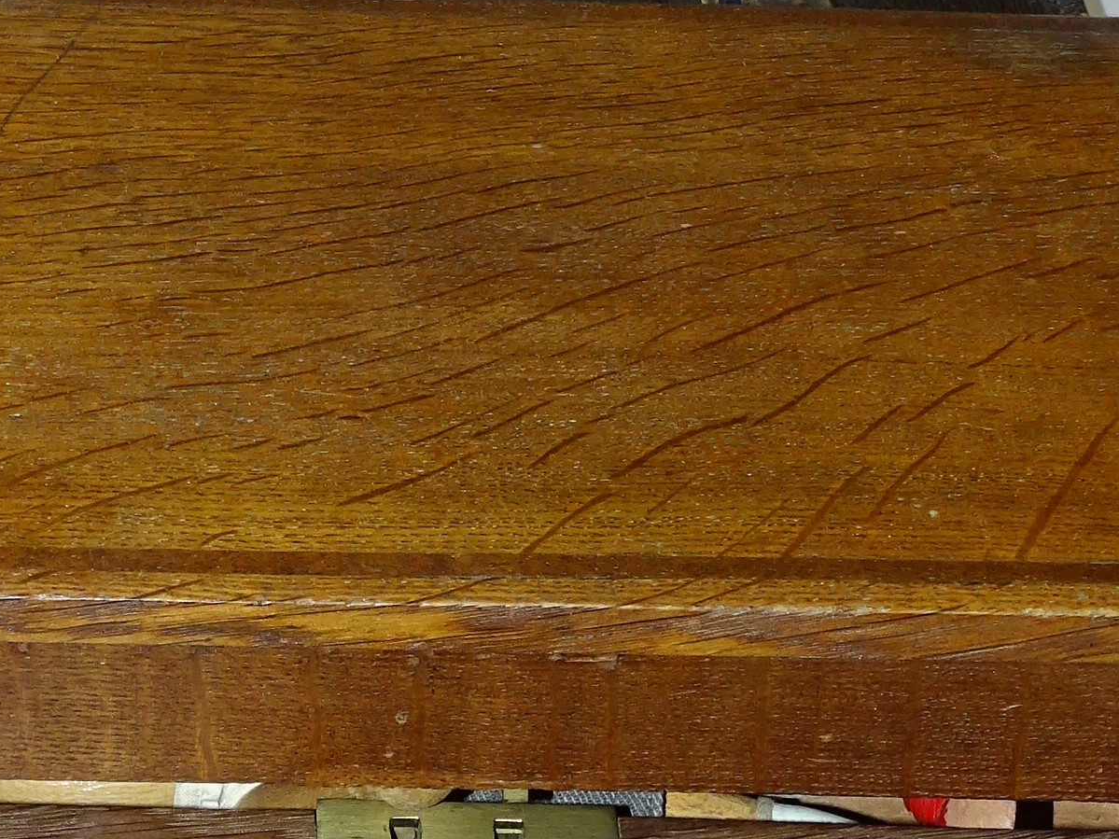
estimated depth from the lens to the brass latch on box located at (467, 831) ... 0.95 metres
